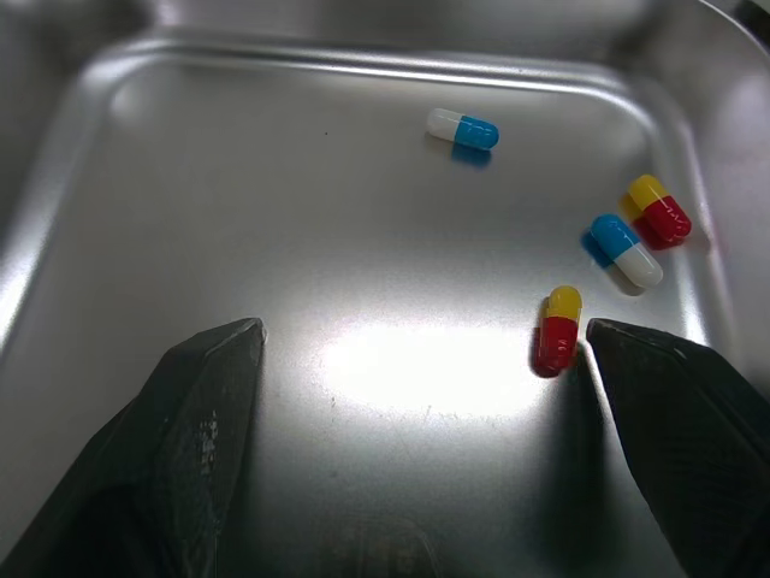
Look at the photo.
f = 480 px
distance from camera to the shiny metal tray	12.2 cm
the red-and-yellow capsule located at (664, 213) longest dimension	1.9 cm
